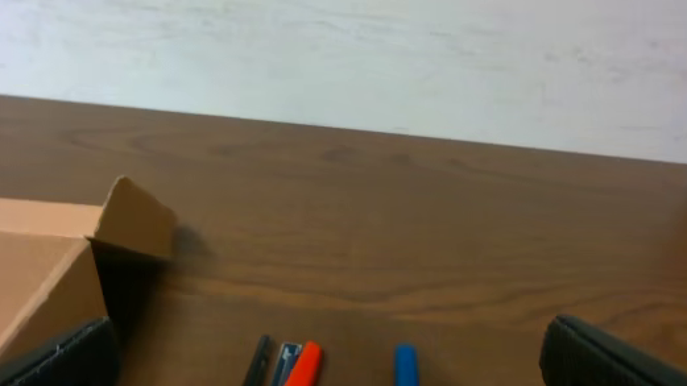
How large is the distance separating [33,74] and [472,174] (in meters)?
0.60

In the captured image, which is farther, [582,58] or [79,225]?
[582,58]

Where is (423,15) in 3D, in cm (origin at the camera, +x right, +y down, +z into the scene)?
(9.9, -22.1, 53.5)

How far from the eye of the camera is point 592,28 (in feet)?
1.81

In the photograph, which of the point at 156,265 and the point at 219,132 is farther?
the point at 219,132

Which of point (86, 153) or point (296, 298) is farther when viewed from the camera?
point (86, 153)

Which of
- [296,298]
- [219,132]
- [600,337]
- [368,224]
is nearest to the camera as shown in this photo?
[600,337]

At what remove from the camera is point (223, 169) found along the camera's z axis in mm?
478

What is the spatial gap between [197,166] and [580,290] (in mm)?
400

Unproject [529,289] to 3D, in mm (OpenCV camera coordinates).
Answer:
(159, 82, 374)

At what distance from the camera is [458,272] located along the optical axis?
38.2 centimetres

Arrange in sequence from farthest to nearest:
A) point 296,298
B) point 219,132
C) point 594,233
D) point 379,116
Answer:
point 379,116 > point 219,132 > point 594,233 > point 296,298

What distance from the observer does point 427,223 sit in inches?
17.35

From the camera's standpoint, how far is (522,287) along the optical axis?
0.37m

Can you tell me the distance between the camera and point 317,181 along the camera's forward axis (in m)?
0.48

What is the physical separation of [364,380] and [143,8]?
1.640 feet

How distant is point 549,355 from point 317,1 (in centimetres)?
50.7

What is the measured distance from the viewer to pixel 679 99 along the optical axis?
0.60 meters

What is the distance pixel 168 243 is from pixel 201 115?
0.988 feet

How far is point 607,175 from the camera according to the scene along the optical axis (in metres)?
0.59

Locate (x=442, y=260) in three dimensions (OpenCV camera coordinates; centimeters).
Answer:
(8.9, 6.1, 39.3)

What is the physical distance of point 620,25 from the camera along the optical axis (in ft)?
1.80

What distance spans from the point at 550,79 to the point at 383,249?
36.6cm
